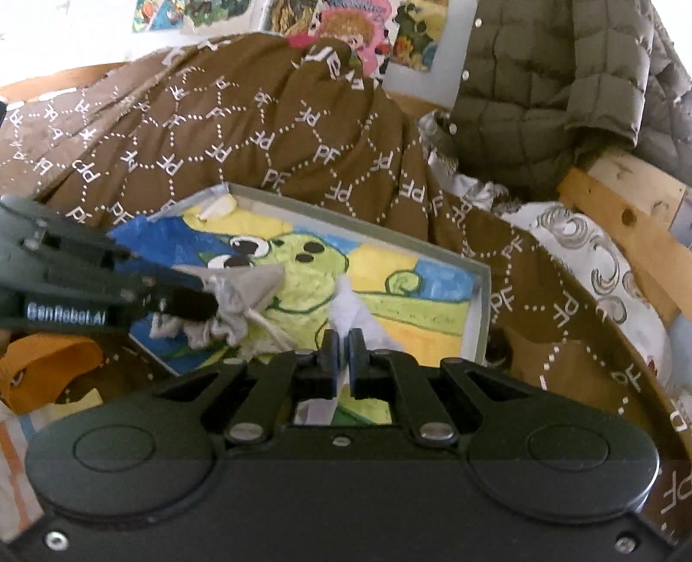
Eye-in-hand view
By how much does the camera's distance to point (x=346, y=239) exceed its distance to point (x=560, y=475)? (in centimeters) About 30.0 centimeters.
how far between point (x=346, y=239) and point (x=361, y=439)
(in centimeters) About 28.7 centimeters.
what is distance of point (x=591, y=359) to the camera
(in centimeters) About 16.3 centimeters.
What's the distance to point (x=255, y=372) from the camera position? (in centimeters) About 8.8 centimeters.
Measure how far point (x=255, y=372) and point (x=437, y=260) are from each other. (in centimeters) About 26.0 centimeters.
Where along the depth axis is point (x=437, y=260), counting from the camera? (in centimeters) About 31.6 centimeters.
